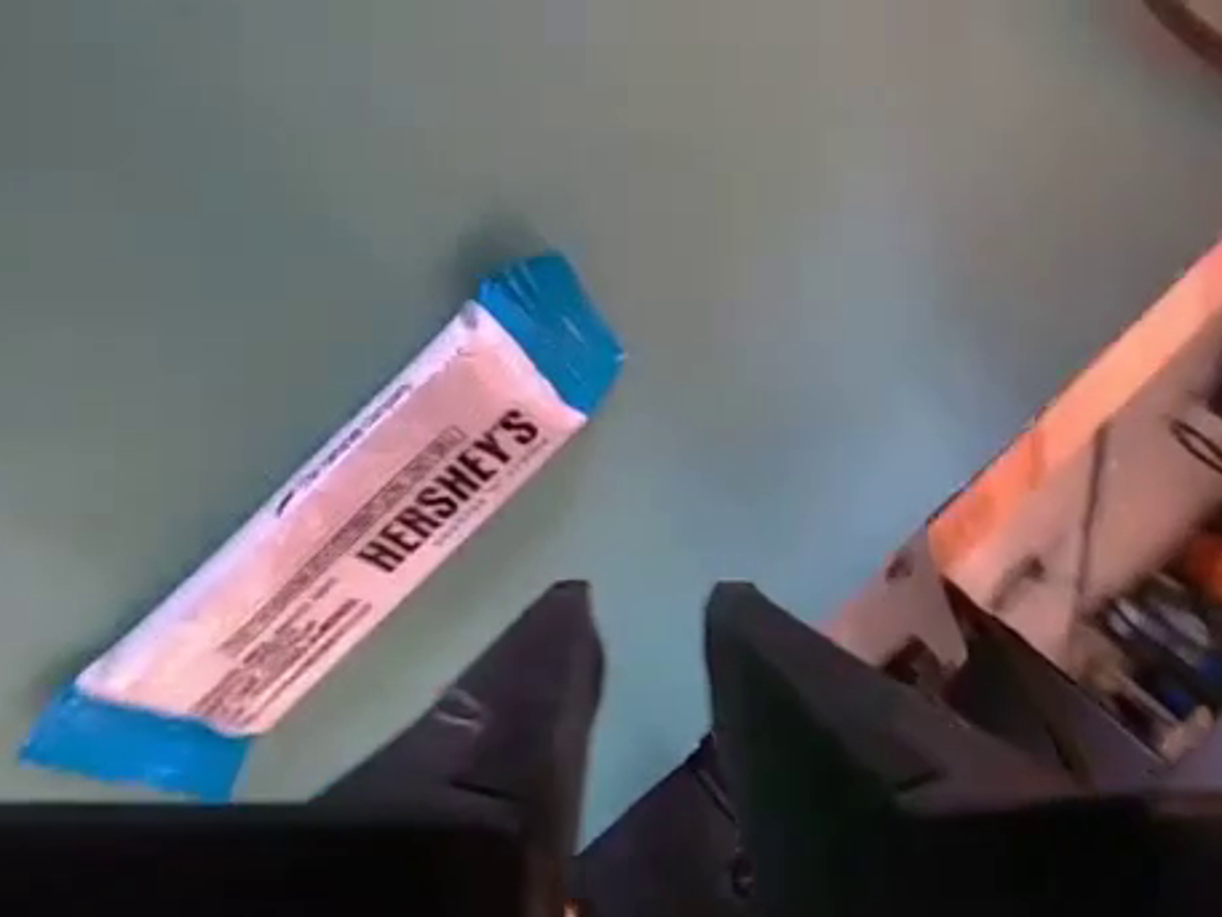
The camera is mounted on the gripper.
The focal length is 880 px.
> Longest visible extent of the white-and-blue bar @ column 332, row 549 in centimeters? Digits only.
9.3
